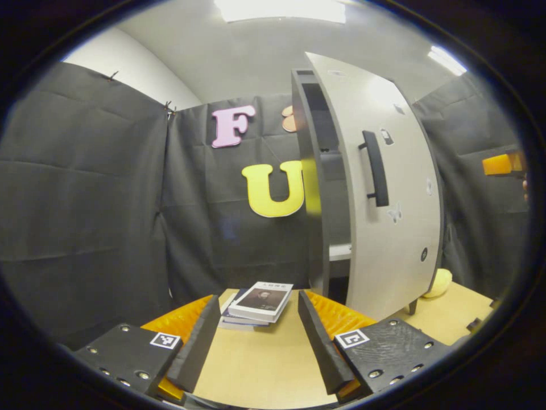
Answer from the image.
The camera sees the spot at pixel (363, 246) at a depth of 0.253 meters.
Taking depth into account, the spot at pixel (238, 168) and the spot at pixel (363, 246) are 0.859 meters apart.
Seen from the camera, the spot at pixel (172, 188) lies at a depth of 0.939 meters.
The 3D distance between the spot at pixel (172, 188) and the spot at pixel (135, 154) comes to 0.325 meters.
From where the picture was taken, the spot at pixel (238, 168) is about 0.983 meters away.
